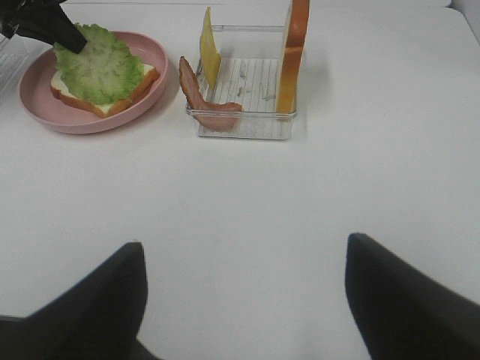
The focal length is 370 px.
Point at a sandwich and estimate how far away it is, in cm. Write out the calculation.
Pixel: (100, 80)
Edges: (69, 105), (122, 41)
Size in pixels = √((122 - 69)² + (105 - 41)²) = 83 px
Real size ≈ 11.5 cm
Distance from the camera = focal length × real size / size in pixels = 370 × 11.5 / 83 = 51.3 cm
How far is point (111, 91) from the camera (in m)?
0.50
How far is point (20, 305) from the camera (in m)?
0.35
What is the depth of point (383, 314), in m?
0.10
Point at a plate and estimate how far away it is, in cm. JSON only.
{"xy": [61, 118], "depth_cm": 50.4}
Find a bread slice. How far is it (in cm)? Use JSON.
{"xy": [297, 15], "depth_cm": 41.5}
